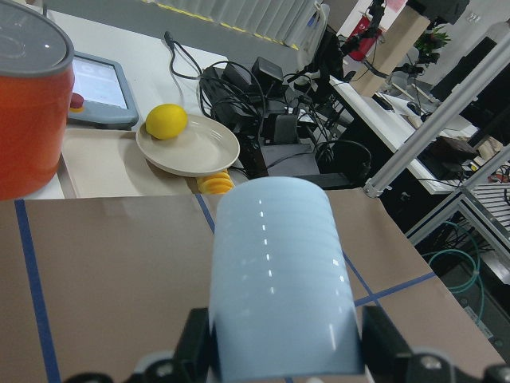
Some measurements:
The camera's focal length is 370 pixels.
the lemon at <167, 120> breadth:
7.7 cm
